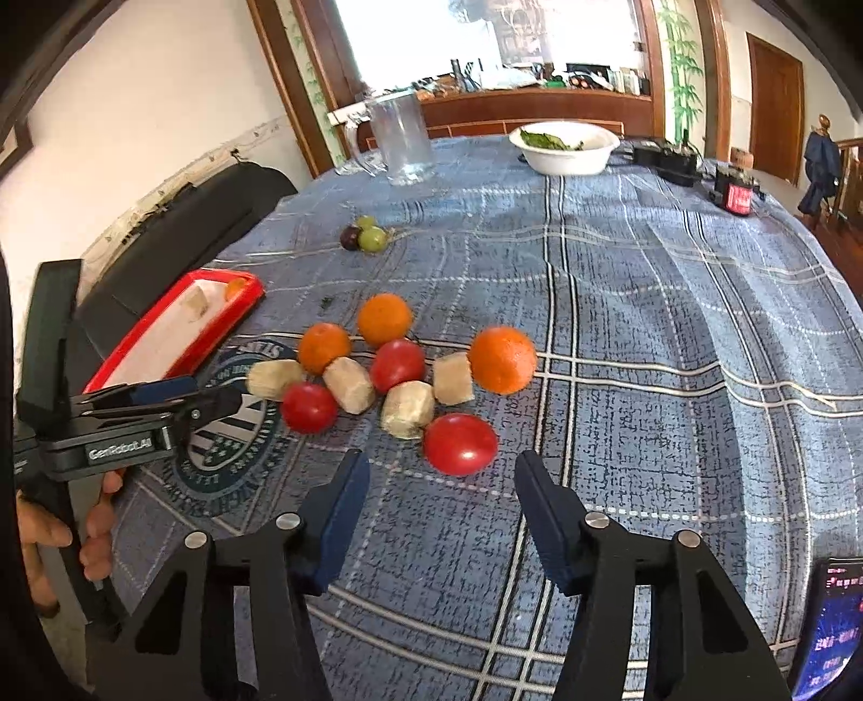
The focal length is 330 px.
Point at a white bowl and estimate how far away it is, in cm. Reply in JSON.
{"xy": [588, 162], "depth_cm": 32.1}
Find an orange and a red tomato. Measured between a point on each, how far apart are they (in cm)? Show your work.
Orange: pixel (501, 356), depth: about 16.1 cm
Red tomato: pixel (459, 444), depth: about 14.1 cm
Gap across the image: about 4.4 cm
Depth gap = 16.1 - 14.1 = 2.0 cm
Total distance = sqrt(gap across the image^2 + depth gap^2) = sqrt(4.4^2 + 2.0^2) = 4.8 cm
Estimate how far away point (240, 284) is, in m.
0.29
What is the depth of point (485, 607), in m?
0.11
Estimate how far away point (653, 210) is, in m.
0.27
